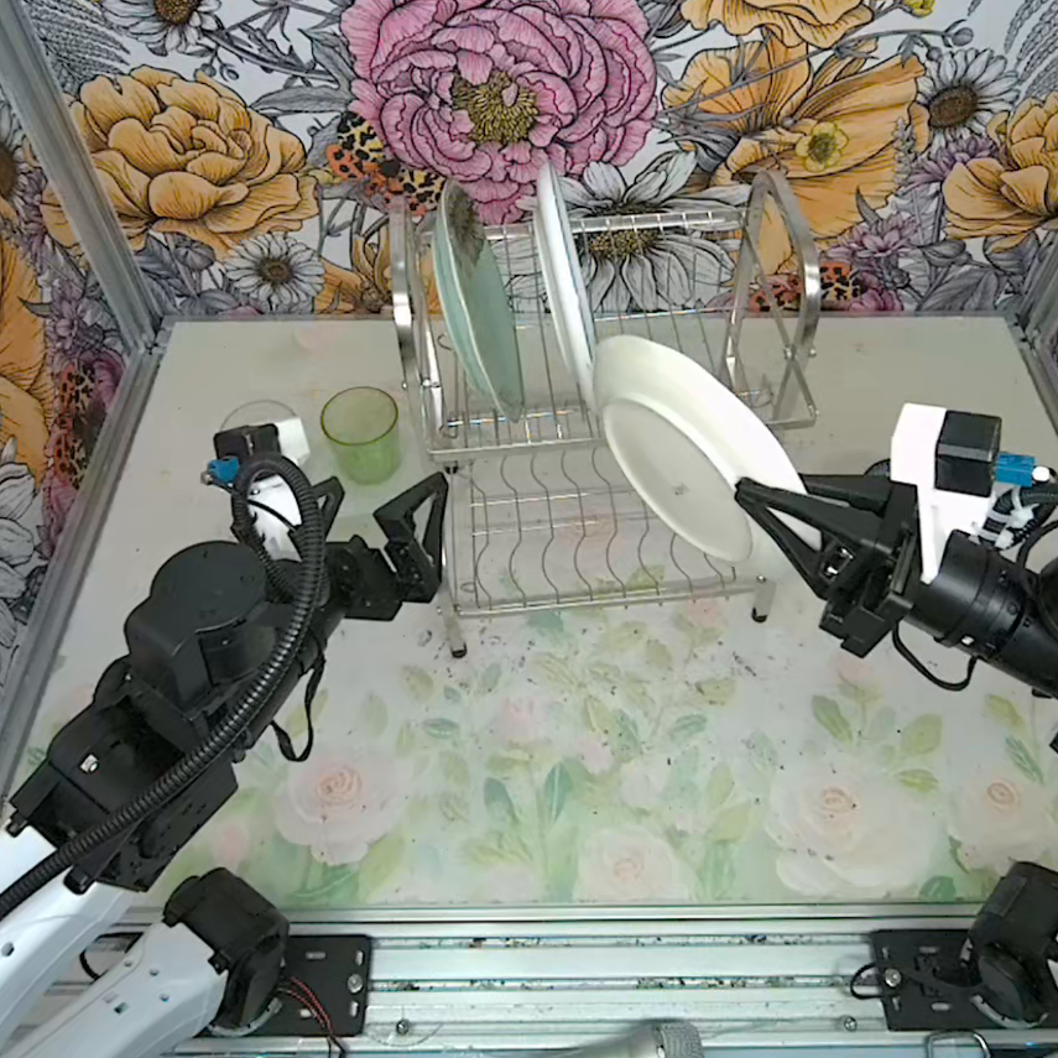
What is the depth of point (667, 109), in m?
1.048
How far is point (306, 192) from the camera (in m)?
1.127
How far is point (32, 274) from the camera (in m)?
1.022
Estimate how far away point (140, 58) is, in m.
0.991
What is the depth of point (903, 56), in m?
1.003
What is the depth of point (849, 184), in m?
1.126
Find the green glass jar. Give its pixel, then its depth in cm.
(361, 423), 105.6 cm
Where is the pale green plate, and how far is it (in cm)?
(474, 300), 84.6 cm
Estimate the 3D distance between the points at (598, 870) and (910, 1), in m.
0.888
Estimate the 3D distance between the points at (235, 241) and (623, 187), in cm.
49.2
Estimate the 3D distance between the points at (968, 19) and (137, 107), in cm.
89.2
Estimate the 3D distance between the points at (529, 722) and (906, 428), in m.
0.565
